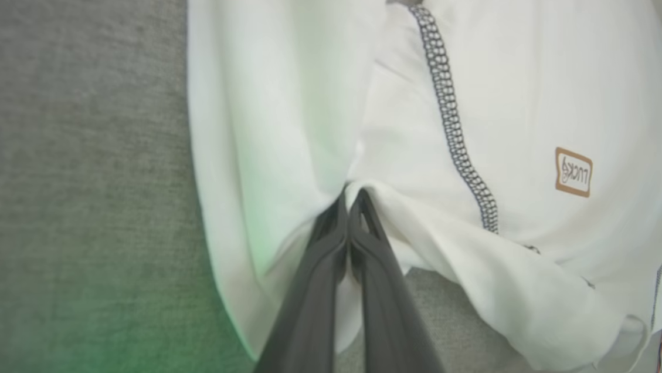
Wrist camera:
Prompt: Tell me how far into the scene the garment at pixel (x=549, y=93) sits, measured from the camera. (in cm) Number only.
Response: 15.0

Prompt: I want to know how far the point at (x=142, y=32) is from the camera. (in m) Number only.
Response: 0.071

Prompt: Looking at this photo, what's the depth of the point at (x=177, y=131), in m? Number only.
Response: 0.078

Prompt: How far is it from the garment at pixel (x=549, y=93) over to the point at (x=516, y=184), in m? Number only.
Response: 0.059

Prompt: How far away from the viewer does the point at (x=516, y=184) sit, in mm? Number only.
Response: 139

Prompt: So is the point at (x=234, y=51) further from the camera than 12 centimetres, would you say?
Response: No

